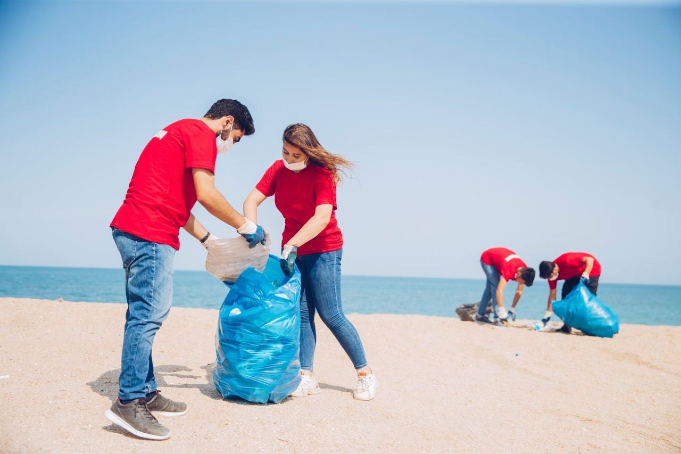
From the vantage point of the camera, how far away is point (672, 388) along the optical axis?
4.43 meters

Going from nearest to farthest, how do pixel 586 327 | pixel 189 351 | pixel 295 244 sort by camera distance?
pixel 295 244 < pixel 189 351 < pixel 586 327

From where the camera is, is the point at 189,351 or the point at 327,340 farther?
the point at 327,340

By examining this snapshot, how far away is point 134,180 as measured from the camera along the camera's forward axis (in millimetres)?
2635

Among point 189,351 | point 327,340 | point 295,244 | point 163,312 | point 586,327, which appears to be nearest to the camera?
point 163,312

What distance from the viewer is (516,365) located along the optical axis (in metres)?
5.02

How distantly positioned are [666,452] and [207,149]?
3.07 meters

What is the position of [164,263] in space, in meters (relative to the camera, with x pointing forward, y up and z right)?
(2.60, -0.19, -0.92)

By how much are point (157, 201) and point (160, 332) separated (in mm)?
3027

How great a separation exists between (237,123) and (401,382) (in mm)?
2463

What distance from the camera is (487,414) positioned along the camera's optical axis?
329 cm

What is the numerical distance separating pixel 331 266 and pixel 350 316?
380 centimetres

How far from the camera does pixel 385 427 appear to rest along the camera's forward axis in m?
2.85

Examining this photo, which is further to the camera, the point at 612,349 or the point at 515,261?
the point at 515,261

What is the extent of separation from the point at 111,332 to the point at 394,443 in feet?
11.3

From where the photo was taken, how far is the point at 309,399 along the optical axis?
130 inches

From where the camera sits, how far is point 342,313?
345cm

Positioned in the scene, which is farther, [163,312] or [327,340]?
[327,340]

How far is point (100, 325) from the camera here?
5.14 m

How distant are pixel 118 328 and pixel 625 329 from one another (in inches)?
291

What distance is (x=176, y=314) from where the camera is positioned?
6078 mm

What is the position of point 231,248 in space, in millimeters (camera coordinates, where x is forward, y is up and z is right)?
(3105, -134, -686)

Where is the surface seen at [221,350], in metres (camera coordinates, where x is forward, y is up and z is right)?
(3.12, -0.78, -0.75)
